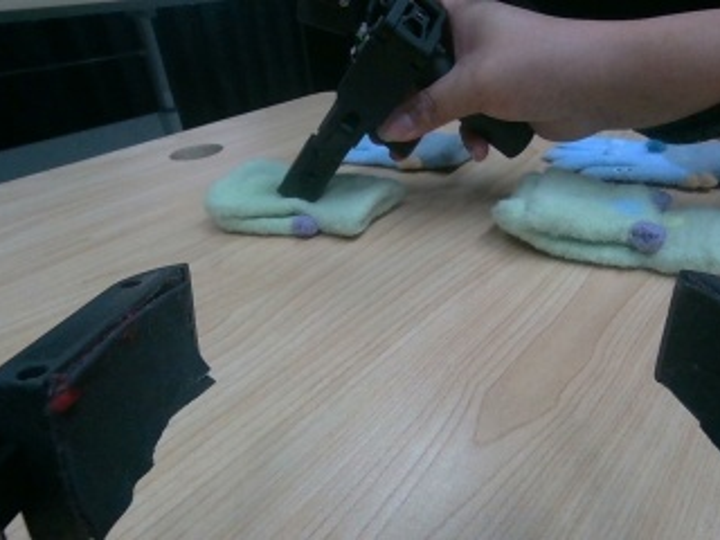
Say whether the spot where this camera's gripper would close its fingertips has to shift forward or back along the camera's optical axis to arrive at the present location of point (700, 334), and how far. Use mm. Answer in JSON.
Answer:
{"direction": "back", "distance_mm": 33}

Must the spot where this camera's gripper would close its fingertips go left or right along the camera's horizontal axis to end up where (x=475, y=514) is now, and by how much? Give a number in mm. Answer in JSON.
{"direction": "right", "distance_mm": 18}

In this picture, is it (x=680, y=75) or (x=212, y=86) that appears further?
(x=212, y=86)

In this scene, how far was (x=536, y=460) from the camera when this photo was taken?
0.150 metres

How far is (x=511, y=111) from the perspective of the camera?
248 mm

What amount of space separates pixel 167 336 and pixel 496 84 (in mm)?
214

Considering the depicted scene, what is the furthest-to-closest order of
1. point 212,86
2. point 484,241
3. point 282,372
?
point 212,86 > point 484,241 > point 282,372

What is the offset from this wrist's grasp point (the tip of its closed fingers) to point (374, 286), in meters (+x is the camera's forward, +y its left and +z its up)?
(0.130, 0.007, -0.001)

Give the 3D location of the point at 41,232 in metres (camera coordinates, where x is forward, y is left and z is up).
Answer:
(0.341, 0.217, 0.025)

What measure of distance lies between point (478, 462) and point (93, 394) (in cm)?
12.1

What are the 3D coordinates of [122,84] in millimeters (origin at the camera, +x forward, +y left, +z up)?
(1684, 802, 629)

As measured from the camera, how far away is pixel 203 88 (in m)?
1.756

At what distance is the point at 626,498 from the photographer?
136 millimetres

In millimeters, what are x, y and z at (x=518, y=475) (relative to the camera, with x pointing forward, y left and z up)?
(146, -48, -63)

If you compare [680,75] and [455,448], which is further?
[680,75]

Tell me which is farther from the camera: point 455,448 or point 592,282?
point 592,282

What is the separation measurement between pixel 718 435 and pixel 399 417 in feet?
0.352

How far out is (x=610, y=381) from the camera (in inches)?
6.86

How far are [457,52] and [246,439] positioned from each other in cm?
21.4

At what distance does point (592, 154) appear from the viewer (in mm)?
353

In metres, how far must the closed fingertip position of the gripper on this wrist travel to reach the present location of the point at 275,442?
0.086

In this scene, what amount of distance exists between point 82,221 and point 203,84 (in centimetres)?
157.2

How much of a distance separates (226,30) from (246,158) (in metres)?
1.512

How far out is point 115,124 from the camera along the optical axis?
1.738 metres

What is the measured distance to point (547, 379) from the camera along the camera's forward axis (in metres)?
0.179

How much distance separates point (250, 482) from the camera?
154 millimetres

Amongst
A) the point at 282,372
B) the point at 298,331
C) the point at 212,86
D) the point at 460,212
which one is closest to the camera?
the point at 282,372
